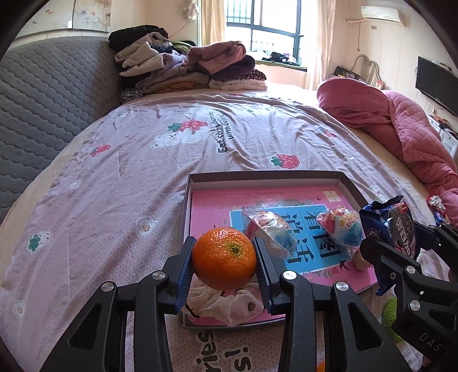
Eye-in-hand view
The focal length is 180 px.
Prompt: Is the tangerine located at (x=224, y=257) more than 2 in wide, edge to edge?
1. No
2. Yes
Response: 1

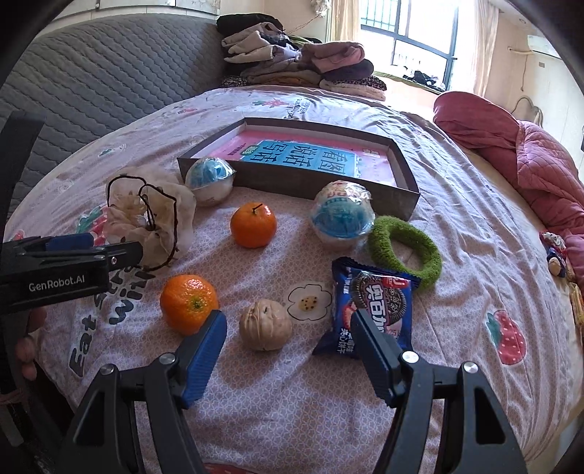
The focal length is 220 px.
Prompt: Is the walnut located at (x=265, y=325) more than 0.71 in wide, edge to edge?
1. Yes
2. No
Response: 1

